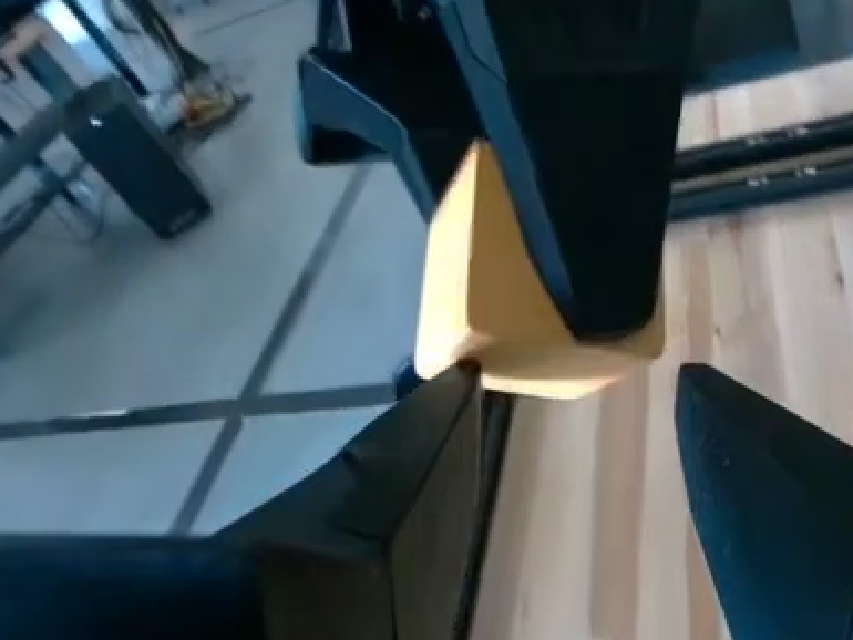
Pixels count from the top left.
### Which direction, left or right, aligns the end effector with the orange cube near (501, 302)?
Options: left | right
left

